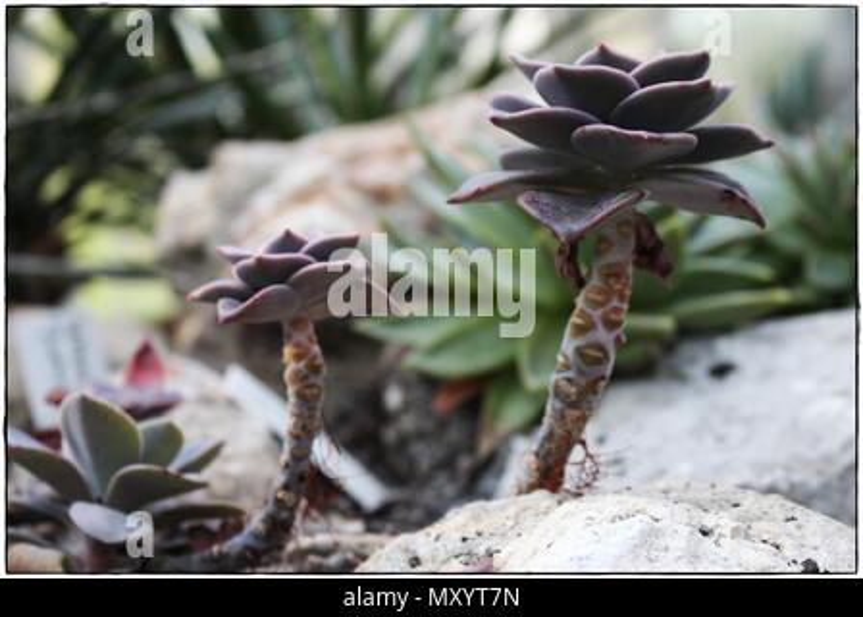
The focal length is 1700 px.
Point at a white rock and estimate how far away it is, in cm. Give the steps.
Pixel: (625, 536)
Endpoints: (363, 563), (852, 533)
Size in pixels = √((852 − 363)² + (563 − 533)²) = 490 px
True size ≈ 17.7 cm
Depth = focal length × true size ÷ size in pixels = 1700 × 17.7 ÷ 490 = 61.4 cm
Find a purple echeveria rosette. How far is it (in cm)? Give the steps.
Pixel: (617, 141)
Endpoints: (451, 199), (763, 137)
Size in pixels = √((763 − 451)² + (199 − 137)²) = 318 px
True size ≈ 11.2 cm
Depth = focal length × true size ÷ size in pixels = 1700 × 11.2 ÷ 318 = 59.9 cm
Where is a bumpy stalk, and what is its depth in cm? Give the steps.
Pixel: (584, 355)
Endpoints: (538, 488), (630, 214)
Size in pixels = √((630 − 538)² + (488 − 214)²) = 289 px
True size ≈ 10.6 cm
Depth = focal length × true size ÷ size in pixels = 1700 × 10.6 ÷ 289 = 62.4 cm
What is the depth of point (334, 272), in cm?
61.2
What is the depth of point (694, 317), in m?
0.89
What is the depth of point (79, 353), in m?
0.89
